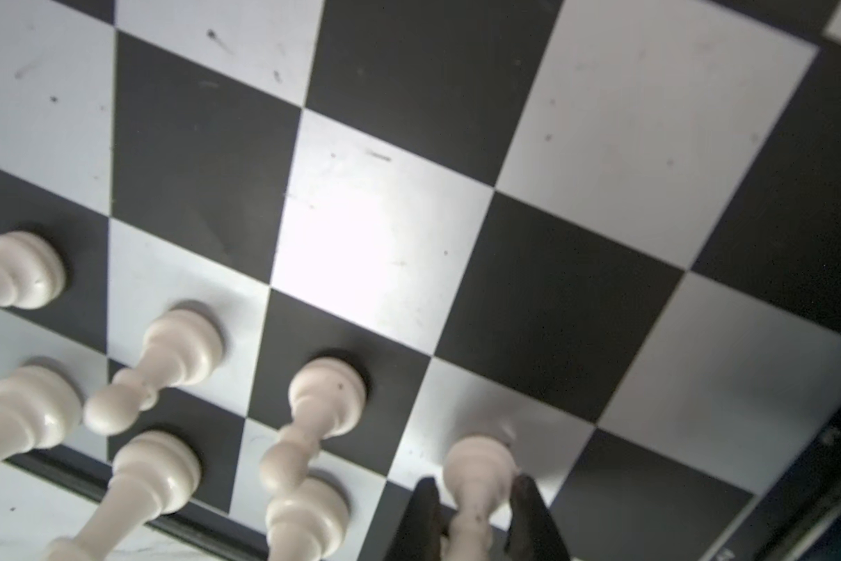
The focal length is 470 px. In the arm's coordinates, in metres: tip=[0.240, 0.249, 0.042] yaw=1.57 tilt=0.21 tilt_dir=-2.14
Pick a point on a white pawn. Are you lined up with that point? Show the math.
White pawn: at (475, 463)
Where the gripper would land: (465, 503)
Error right in the image ≈ 0.002 m
Error up in the image ≈ 0.006 m
Image right, in the arm's axes = (cos(yaw), sin(yaw)) = (cos(1.57), sin(1.57)) = (0.001, 1.000)
Image up, in the arm's axes = (-sin(yaw), cos(yaw)) = (-1.000, 0.001)
Move = error right · image right + error up · image up = 0.002 · (0.001, 1.000) + 0.006 · (-1.000, 0.001) = (-0.006, 0.002) m
Goal = tip + move = (0.240, 0.249) + (-0.006, 0.002) = (0.234, 0.251) m
Length of the move = √((-0.006)² + 0.002²) = 0.006 m
Lined up (within 0.02 m)? 0.006 < 0.02, so yes
